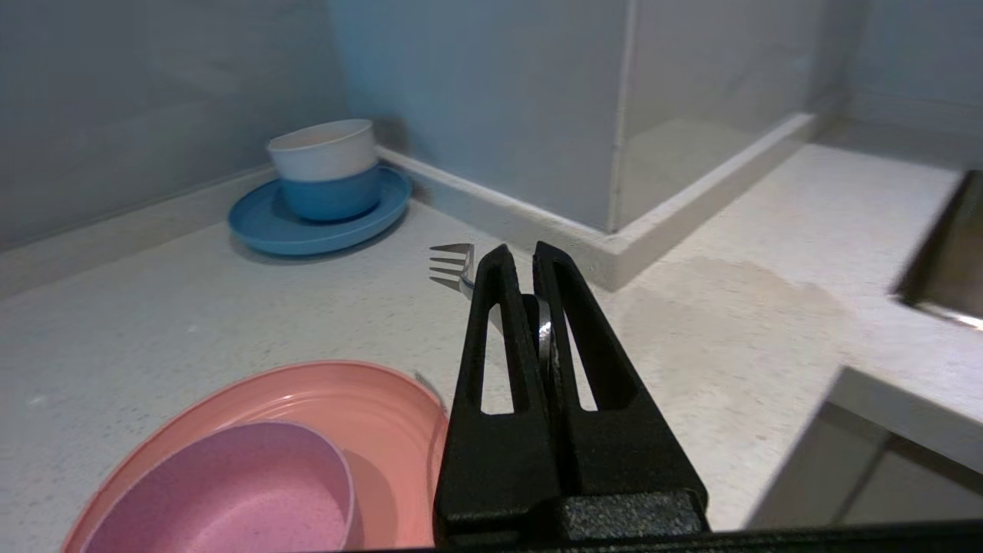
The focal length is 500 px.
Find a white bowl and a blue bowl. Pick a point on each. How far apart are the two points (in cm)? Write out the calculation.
White bowl: pixel (326, 152), depth ~ 52.9 cm
Blue bowl: pixel (329, 200), depth ~ 55.9 cm
Difference in the image plane ~ 4.7 cm
Depth difference = 55.9 - 52.9 = 3.0 cm
Straight-line distance = sqrt(difference in the image plane**2 + depth difference**2) = sqrt(4.7**2 + 3.0**2) = 5.6 cm
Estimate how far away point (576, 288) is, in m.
0.118
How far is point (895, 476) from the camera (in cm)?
40.6
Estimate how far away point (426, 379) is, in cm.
37.6
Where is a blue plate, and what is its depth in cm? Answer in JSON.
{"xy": [335, 233], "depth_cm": 56.3}
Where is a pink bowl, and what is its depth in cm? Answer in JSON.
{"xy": [250, 492], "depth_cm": 29.7}
